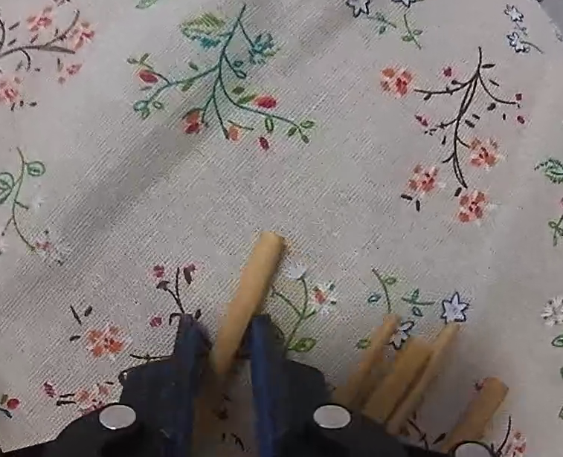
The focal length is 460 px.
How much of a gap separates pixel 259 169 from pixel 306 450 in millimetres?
80

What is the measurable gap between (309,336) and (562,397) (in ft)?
0.31

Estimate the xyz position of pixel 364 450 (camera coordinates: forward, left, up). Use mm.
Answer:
(71, -15, -38)

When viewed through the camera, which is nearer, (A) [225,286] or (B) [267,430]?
(B) [267,430]

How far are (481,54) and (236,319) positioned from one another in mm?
119

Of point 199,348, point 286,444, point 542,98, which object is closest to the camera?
point 286,444

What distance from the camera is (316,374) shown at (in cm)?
9.6

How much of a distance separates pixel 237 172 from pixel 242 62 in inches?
1.33

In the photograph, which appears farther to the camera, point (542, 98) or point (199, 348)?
point (542, 98)

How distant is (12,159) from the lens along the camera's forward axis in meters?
0.12

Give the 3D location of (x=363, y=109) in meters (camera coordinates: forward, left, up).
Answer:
(0.134, -0.025, 0.036)

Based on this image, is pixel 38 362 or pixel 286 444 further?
pixel 38 362

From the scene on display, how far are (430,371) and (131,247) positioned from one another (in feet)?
0.30

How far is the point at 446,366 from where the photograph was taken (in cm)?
12.7

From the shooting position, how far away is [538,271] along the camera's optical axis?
132mm

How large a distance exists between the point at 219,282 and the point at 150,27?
8.1cm

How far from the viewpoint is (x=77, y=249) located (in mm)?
122

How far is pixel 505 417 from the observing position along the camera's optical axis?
0.13m

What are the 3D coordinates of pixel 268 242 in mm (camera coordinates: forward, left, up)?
(126, 4, -4)

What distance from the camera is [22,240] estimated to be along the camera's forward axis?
0.12 metres

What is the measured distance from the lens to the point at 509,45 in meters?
0.14

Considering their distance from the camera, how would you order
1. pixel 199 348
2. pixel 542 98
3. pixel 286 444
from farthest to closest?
pixel 542 98 > pixel 199 348 > pixel 286 444

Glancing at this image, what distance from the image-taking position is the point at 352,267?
0.13 meters
